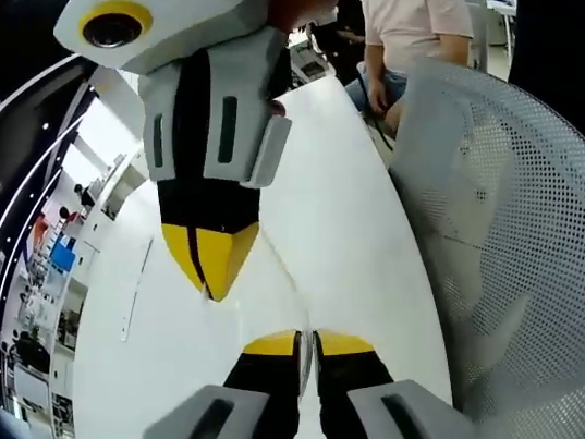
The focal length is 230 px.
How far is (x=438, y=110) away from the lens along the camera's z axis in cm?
18.1

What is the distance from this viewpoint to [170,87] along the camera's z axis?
0.093m

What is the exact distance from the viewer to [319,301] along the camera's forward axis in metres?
0.244

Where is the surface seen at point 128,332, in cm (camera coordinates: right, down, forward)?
(-39.0, 25.9, 39.1)

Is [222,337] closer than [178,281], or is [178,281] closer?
[222,337]

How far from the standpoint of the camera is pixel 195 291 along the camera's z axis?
0.352m

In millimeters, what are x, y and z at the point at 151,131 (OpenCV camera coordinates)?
(-77, -48, 103)

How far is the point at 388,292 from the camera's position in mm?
212

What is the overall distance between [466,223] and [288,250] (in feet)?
0.723

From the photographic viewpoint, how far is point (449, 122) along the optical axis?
0.171m

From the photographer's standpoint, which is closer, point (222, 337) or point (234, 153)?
point (234, 153)

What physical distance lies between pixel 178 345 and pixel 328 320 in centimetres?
25.5

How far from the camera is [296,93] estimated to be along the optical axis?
2.205 ft

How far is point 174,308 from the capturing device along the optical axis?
35.4 centimetres

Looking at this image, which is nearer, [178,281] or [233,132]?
[233,132]

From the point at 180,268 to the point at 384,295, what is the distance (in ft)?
1.222

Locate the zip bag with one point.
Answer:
(281, 279)

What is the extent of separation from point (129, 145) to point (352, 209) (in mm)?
5881
